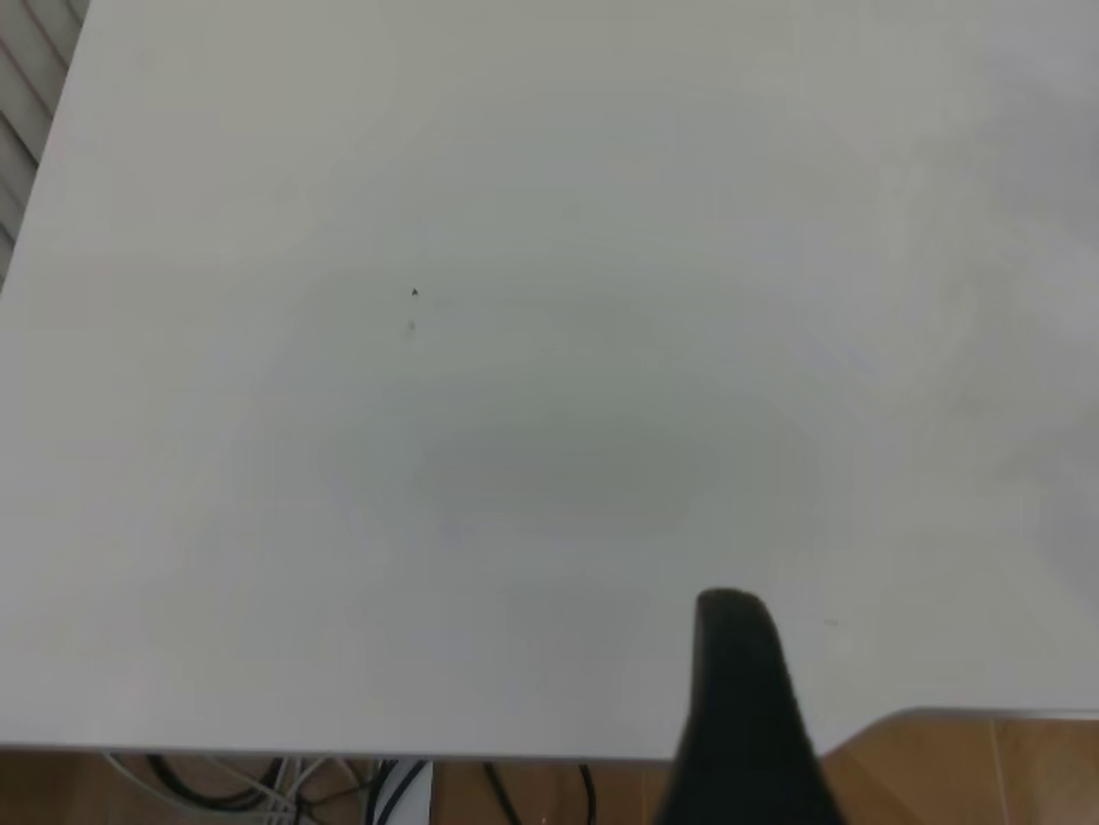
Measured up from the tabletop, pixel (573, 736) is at 0.0 inches.
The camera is 18.4 inches above the tabletop.
